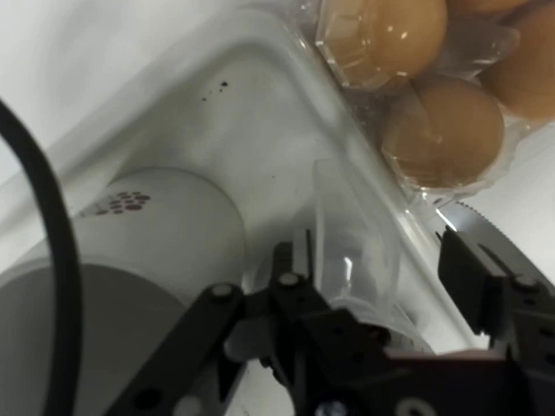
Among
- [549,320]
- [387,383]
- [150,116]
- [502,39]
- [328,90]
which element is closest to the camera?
[387,383]

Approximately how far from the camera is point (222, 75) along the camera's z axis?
193 mm

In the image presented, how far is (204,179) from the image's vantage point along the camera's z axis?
0.680 feet

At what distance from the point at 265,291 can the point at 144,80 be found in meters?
0.103

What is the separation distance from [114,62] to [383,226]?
0.143 metres

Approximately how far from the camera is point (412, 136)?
0.151 metres

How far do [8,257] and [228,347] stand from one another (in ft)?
0.572

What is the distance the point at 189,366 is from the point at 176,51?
0.414ft

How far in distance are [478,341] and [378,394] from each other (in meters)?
0.192

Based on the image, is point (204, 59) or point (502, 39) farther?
point (204, 59)

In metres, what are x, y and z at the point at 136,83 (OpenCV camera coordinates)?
(-0.057, -0.051, 0.175)

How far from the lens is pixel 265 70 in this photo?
192 mm

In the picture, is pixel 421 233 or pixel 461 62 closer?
pixel 461 62

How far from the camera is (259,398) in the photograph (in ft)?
0.868

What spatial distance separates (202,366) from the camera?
9.0 cm

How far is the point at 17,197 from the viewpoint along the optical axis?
0.642 ft

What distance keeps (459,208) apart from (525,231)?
0.131 feet

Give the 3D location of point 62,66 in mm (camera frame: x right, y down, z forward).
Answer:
(-96, -63, 195)

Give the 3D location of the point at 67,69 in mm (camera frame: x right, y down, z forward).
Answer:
(-94, -63, 195)

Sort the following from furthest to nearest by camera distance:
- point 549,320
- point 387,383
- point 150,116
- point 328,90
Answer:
1. point 150,116
2. point 328,90
3. point 549,320
4. point 387,383

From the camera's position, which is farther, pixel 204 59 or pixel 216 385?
pixel 204 59

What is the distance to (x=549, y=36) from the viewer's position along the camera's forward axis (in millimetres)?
140

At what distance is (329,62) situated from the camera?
0.501 feet
